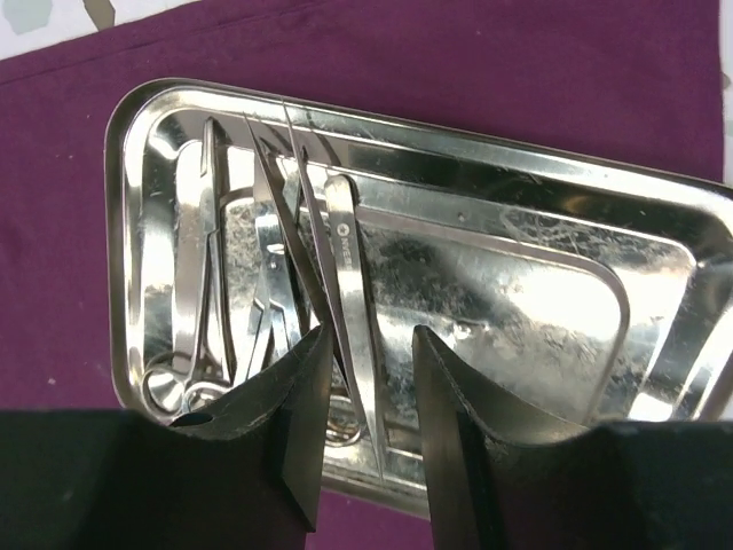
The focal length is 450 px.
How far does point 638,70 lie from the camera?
0.14 meters

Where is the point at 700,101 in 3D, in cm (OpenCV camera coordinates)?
(10.5, -5.8, 14.4)

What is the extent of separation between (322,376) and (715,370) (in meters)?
0.15

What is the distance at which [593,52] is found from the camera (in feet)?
0.47

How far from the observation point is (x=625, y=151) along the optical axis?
152 millimetres

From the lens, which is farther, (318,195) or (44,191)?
(44,191)

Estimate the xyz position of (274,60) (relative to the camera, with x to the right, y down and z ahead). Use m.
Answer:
(-0.037, -0.080, 0.162)

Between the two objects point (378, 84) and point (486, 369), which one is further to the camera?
point (486, 369)

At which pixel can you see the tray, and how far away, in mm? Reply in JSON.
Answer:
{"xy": [458, 142], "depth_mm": 159}

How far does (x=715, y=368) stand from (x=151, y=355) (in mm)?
236

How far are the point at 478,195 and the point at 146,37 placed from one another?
138mm

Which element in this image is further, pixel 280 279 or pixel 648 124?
pixel 280 279

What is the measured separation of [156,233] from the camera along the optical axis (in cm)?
18.9

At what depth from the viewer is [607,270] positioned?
0.17m

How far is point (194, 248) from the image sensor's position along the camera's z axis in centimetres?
18.9

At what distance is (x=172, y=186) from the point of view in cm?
18.3

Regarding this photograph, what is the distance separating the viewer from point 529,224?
16.4 centimetres

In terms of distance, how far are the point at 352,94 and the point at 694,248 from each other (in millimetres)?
133
